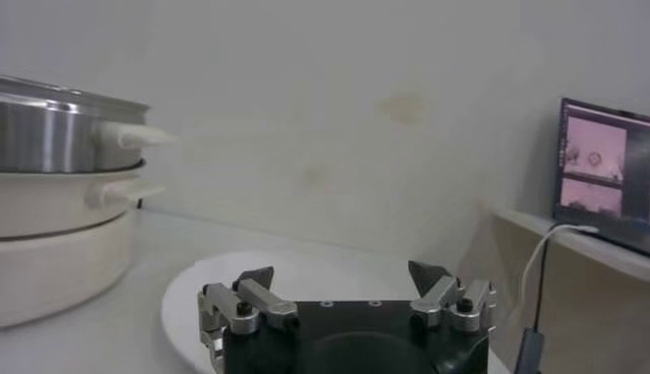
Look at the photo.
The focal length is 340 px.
Let me know the depth of the surface at (392, 193).
The surface at (392, 193) has a depth from the camera of 72.7 centimetres.

Estimate depth: the surface at (499, 292).
Relative to the camera, the surface at (499, 292) sits at a depth of 78.3 centimetres.

Does the camera see the surface at (153, 333) from a shorter distance than the surface at (382, 247)? Yes or no?
yes

Under 29 centimetres from the camera, the surface at (433, 348)? Yes or no?
yes

From this vantage point, how far off is the surface at (532, 337)?
From the viewpoint of this photo, the surface at (532, 337) is 50.6 centimetres away.

What is the distance between the camera and the surface at (251, 255)?
Along the camera's viewing axis, the surface at (251, 255) is 52.4 centimetres out.

